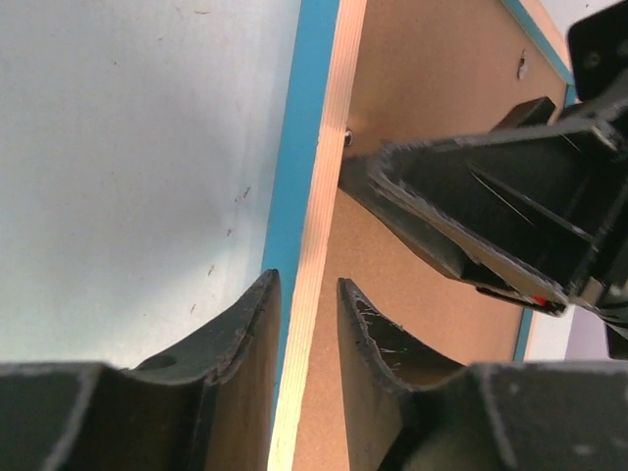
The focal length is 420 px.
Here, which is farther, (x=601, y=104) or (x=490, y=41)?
(x=490, y=41)

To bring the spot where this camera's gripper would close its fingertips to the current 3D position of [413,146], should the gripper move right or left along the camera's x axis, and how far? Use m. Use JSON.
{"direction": "right", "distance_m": 0.036}

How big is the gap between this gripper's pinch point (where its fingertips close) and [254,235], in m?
0.030

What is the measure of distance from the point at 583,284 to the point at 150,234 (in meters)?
0.148

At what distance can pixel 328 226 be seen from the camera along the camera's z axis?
0.547 feet

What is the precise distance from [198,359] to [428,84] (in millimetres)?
196

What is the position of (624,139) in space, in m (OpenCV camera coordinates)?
(0.111, -0.034, 0.151)

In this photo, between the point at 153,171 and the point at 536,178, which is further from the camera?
the point at 536,178

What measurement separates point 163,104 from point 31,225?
0.165 ft

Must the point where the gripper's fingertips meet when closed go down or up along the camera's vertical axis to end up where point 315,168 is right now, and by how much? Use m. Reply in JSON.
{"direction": "up", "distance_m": 0.043}

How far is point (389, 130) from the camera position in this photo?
0.670 feet

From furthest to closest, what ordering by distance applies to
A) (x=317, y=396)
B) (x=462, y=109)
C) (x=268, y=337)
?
(x=462, y=109) > (x=317, y=396) > (x=268, y=337)

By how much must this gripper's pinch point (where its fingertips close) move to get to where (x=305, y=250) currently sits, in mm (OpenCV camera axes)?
(0, -13, 11)

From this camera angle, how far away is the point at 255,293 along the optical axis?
12.0 centimetres

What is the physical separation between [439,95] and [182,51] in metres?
0.151

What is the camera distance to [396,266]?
0.230m

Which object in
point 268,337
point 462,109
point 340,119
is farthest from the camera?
point 462,109

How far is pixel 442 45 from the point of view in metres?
0.225

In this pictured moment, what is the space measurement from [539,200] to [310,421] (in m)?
0.138

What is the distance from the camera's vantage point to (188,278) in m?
0.145

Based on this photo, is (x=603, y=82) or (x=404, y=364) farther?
(x=603, y=82)

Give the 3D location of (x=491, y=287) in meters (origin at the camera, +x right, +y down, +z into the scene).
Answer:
(0.076, 0.022, 0.182)

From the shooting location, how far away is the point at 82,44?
0.110m

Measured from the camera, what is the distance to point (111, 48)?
11.5cm

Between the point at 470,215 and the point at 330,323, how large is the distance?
8.3 cm

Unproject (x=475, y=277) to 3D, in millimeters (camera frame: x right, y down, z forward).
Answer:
(72, 19, 190)

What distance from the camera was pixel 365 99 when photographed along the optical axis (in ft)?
0.615
